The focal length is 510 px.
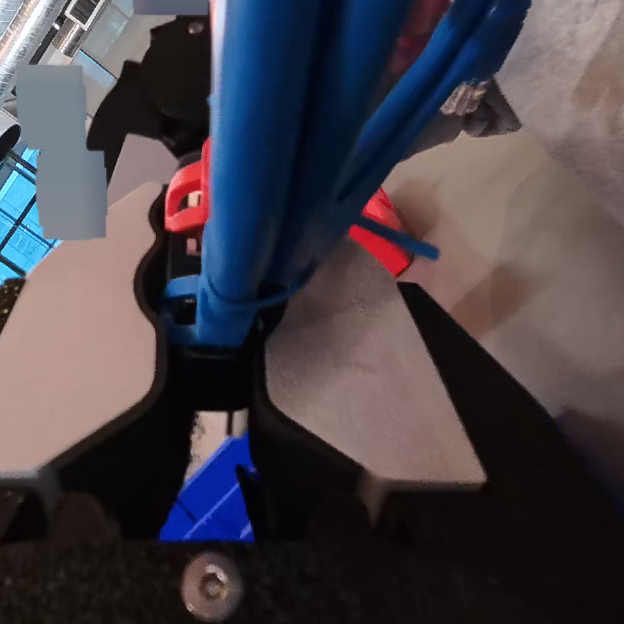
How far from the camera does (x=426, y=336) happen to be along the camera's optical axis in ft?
0.30

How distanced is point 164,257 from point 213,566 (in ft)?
0.20

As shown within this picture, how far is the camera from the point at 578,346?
33.2 centimetres

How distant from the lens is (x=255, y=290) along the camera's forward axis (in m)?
0.07

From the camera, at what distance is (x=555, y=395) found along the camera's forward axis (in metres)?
0.33

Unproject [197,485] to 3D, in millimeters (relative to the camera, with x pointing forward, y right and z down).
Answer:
(358, -81, 112)

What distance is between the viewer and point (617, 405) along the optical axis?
298 millimetres

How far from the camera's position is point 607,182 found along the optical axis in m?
0.23

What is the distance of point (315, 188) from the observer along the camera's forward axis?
6.0 cm

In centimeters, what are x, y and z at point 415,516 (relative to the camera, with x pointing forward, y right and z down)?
(6.8, 1.1, 2.2)

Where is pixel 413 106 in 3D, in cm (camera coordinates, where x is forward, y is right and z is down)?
(7.0, 1.3, -2.8)

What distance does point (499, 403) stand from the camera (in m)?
0.08

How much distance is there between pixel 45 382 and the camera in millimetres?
71
